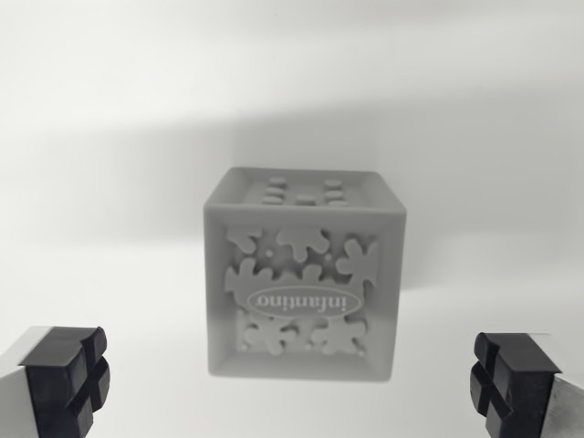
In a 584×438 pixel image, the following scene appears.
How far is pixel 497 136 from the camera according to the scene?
168mm

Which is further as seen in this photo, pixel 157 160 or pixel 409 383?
pixel 409 383

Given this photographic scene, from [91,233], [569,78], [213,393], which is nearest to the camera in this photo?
[569,78]

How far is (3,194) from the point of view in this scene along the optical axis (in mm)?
178

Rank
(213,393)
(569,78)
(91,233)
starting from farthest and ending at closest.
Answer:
1. (213,393)
2. (91,233)
3. (569,78)

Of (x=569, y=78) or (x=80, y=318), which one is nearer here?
(x=569, y=78)

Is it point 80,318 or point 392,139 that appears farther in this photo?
point 80,318

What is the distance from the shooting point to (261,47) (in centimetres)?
16.1

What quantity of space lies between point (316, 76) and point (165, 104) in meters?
0.06

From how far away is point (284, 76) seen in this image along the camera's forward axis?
163 mm

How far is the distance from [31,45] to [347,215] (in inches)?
5.00

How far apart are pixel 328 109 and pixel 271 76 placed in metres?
0.02

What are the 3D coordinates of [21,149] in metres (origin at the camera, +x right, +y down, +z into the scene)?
(-0.103, -0.026, 0.173)

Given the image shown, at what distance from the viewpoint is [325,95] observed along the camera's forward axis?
165 mm

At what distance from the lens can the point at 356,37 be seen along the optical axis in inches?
6.26

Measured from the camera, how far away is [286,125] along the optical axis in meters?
0.17

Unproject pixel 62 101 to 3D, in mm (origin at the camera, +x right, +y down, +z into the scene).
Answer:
(-85, -43, 167)

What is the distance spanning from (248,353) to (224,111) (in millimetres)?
85

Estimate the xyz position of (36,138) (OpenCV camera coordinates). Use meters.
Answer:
(-0.097, -0.030, 0.171)

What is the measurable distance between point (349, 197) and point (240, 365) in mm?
65

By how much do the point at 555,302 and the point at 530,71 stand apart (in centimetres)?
9.1

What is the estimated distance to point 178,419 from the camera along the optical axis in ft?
0.68

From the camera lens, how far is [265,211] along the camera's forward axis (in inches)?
5.00
